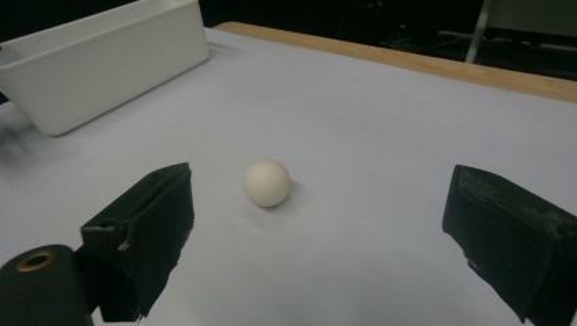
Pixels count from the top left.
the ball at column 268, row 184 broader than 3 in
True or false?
false
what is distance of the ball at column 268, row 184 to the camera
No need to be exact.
~9 in
